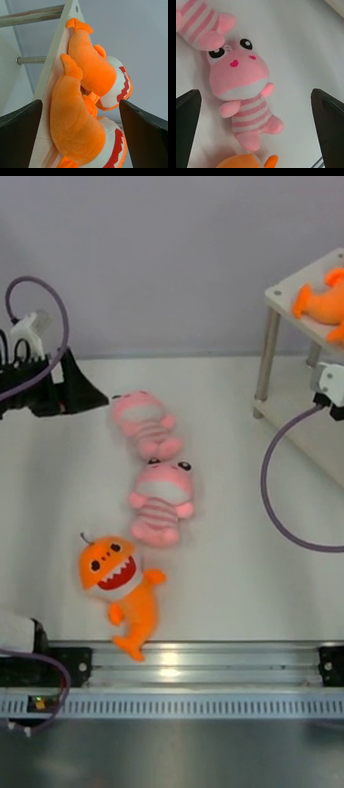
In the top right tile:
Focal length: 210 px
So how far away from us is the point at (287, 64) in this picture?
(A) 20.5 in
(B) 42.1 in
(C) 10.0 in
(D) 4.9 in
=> A
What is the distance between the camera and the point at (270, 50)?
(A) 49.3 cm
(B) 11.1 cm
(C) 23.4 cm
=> A
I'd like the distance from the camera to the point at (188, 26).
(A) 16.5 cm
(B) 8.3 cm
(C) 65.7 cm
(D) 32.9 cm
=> D
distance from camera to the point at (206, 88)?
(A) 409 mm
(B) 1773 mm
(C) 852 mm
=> A
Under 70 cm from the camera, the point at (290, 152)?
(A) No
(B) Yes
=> B
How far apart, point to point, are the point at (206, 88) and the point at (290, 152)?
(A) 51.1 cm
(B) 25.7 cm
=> B
